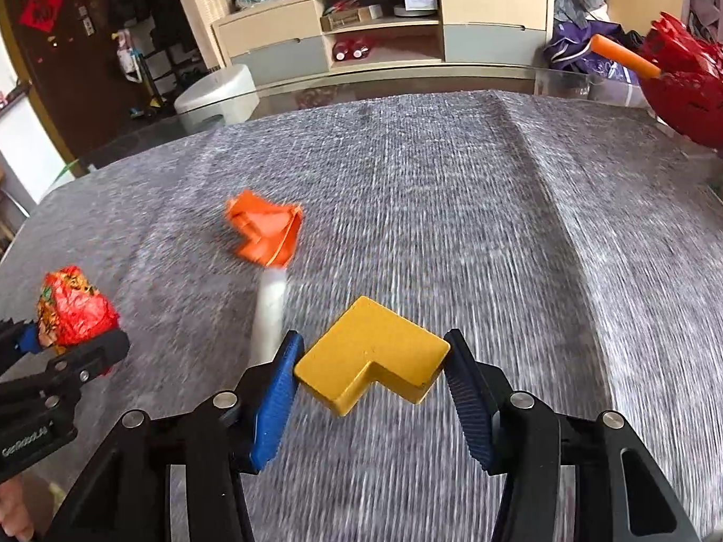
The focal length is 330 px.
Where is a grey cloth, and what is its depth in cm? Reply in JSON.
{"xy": [551, 229], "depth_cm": 17.4}
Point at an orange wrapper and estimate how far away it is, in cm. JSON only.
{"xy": [269, 227], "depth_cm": 18.2}
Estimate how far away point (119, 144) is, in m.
0.430
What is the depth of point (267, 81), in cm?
130.3
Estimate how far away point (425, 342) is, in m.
0.105
